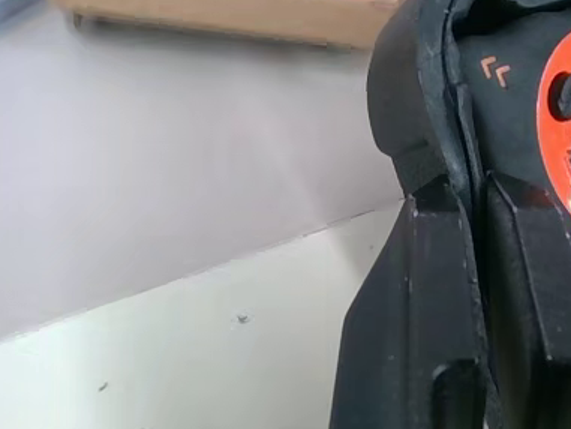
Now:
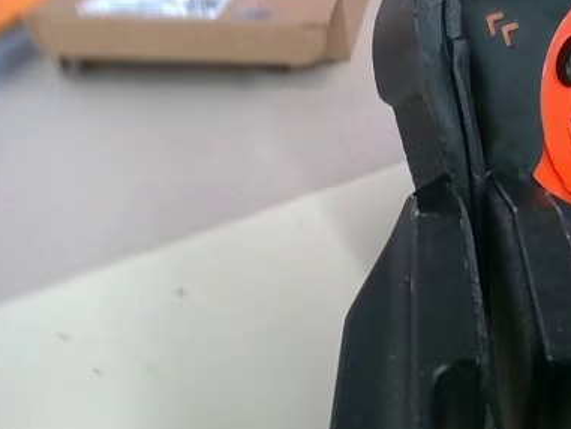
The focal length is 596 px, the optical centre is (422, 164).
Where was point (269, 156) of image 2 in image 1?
[322, 155]
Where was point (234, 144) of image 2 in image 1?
[281, 136]
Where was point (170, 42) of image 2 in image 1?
[209, 8]
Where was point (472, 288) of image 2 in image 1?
on the gripper
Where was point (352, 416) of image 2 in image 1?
on the gripper
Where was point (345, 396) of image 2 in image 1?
on the gripper
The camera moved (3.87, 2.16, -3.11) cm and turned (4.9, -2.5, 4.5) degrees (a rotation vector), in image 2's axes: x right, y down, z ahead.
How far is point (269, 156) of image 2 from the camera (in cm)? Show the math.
Match in image 1: (322, 155)
Lens distortion: small
With the camera's turn undone = (322, 155) rotated by (-4.9, 2.5, -4.5) degrees = (350, 213)
Parallax in x = 350 - 269 = 81 px
Pixels from centre = 350 - 422 = -72 px
Depth = (focal length · move right - pixels from centre · move ahead) / parallax = (596 · 3.87 - (-72) · (-3.11)) / 81 = (2306.52 - 223.92) / 81 = 2082.6 / 81 = 25.7 cm
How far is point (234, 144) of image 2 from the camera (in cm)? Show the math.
Match in image 1: (281, 136)
Lens distortion: small
With the camera's turn undone = (281, 136) rotated by (-4.9, 2.5, -4.5) degrees = (308, 197)
Parallax in x = 308 - 234 = 74 px
Pixels from centre = 308 - 422 = -114 px
Depth = (focal length · move right - pixels from centre · move ahead) / parallax = (596 · 3.87 - (-114) · (-3.11)) / 74 = (2306.52 - 354.54) / 74 = 1951.98 / 74 = 26.4 cm
